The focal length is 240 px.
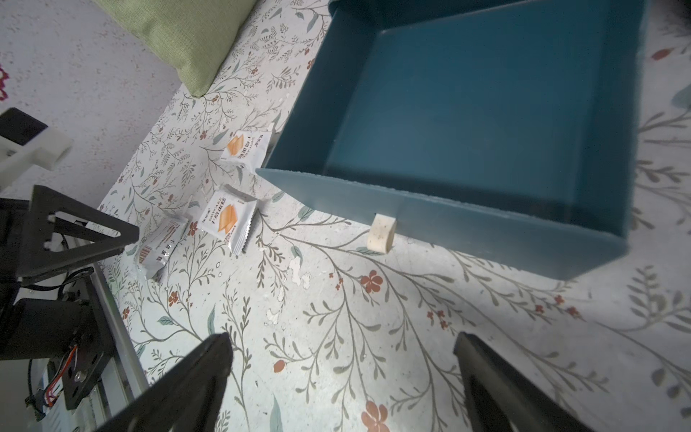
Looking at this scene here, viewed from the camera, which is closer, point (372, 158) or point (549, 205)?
point (549, 205)

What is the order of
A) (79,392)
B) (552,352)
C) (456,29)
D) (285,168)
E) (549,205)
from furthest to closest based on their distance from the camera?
(79,392) > (456,29) > (285,168) > (549,205) > (552,352)

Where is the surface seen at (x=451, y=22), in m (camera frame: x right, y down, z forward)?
(0.100, -0.163, 0.222)

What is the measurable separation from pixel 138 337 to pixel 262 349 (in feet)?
0.62

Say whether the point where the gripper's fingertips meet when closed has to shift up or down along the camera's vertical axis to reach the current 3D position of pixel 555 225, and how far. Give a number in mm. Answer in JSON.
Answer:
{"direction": "up", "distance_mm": 46}

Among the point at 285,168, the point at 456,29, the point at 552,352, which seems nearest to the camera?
the point at 552,352

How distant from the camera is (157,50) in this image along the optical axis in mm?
408

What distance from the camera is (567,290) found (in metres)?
0.12

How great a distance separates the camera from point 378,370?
0.496 feet

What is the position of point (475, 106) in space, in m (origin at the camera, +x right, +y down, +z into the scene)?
(0.101, -0.074, 0.183)

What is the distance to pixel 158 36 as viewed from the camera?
39.0 centimetres

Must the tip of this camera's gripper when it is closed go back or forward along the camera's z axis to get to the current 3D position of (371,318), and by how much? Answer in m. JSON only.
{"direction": "forward", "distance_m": 0.070}

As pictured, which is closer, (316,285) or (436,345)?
(436,345)

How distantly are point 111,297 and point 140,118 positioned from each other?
42.0 centimetres

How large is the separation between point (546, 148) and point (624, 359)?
10.8 centimetres

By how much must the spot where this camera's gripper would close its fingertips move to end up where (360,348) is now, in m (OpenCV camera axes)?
(0.012, 0.034, 0.066)

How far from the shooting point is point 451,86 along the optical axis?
0.652 feet

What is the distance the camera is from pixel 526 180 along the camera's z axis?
15.1 cm

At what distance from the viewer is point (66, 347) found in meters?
0.30

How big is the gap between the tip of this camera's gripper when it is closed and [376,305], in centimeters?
7.6

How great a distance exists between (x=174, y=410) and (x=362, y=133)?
0.21 meters

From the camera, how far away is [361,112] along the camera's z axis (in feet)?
0.77

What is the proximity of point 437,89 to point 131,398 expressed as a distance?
403 mm

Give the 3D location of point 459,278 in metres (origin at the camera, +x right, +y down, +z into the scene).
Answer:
(0.072, 0.038, 0.150)

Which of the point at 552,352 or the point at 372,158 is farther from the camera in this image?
the point at 372,158

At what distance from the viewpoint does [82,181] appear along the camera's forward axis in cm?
52.4

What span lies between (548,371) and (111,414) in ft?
1.26
